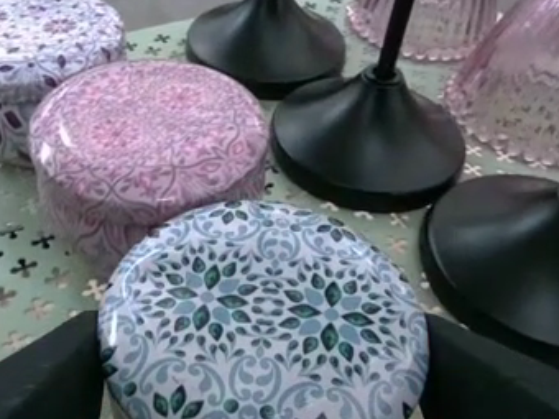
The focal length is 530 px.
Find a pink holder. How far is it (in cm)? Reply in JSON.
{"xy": [153, 140], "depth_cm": 13.4}
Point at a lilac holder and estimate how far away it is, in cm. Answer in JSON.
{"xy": [23, 38], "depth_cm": 15.9}
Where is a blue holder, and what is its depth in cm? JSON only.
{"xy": [260, 355], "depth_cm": 9.2}
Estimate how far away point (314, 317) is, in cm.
9.7
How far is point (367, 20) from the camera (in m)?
0.246
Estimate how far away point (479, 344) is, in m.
0.090
